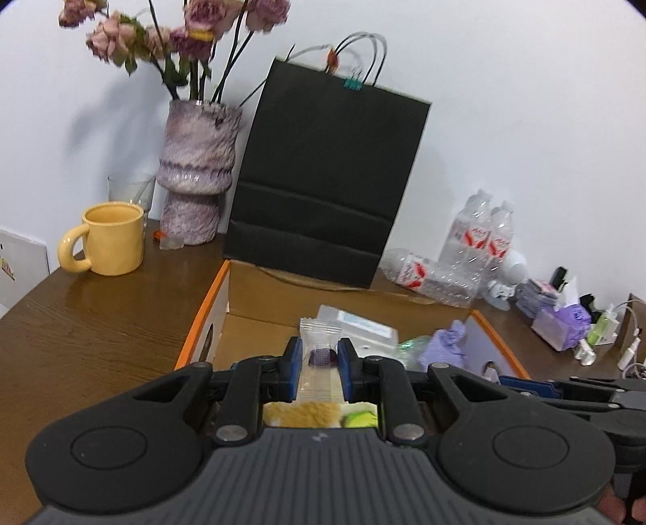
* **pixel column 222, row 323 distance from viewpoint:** 32.1 cm
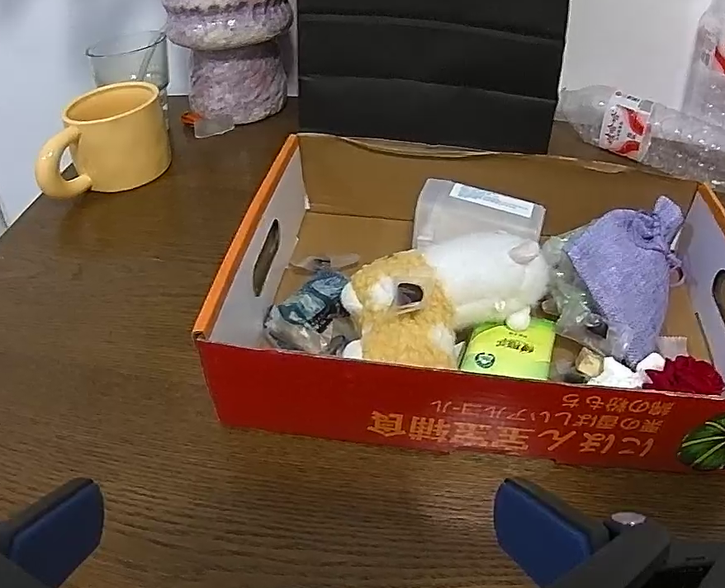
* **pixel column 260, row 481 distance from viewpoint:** 31.4 cm
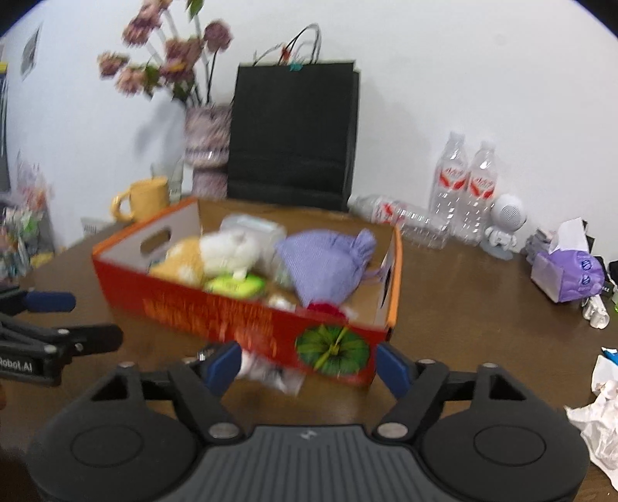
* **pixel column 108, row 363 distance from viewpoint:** 22.2 cm
